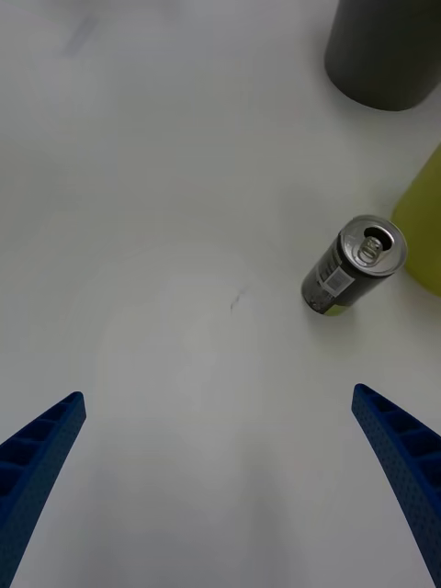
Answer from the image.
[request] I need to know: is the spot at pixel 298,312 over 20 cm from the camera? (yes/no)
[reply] yes
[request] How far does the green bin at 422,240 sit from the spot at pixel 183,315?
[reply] 24.2 cm
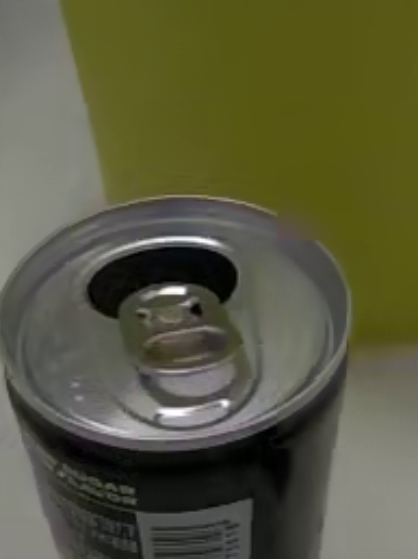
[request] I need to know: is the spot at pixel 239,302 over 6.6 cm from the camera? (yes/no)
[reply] yes
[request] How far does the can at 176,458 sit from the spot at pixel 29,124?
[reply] 28.1 cm
